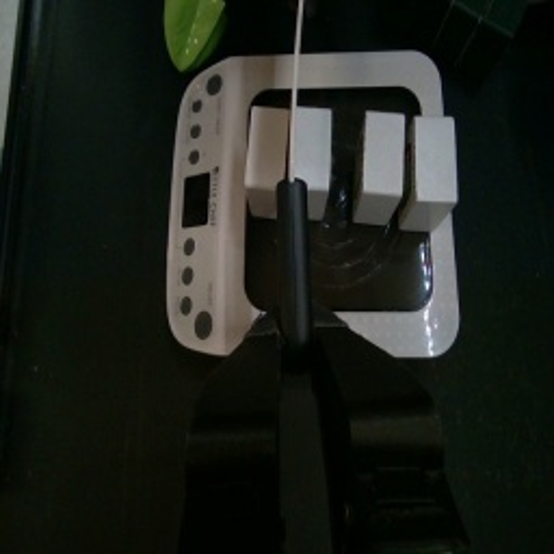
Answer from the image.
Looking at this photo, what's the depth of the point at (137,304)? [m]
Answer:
0.241
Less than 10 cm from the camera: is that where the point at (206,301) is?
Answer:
no
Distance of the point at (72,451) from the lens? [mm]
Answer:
224
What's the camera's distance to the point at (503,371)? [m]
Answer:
0.215
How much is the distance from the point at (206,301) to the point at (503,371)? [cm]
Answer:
19.1
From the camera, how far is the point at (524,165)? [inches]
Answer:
9.4
